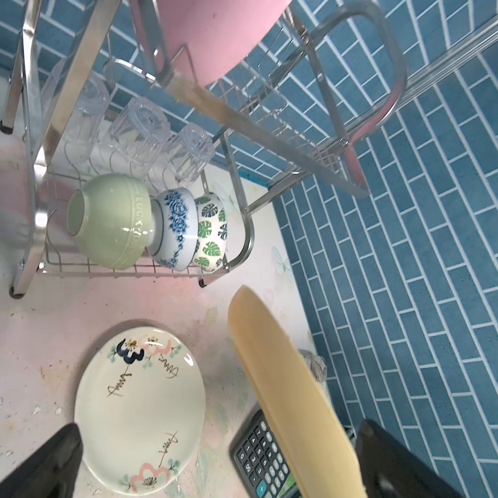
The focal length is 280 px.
gripper opening for the pale green bowl at column 110, row 218	9.9 centimeters
the pale green bowl at column 110, row 218 vs the leaf-print bowl at column 212, row 222 farther	The leaf-print bowl
real distance the leaf-print bowl at column 212, row 222 to the pale green bowl at column 110, row 218	15.6 centimeters
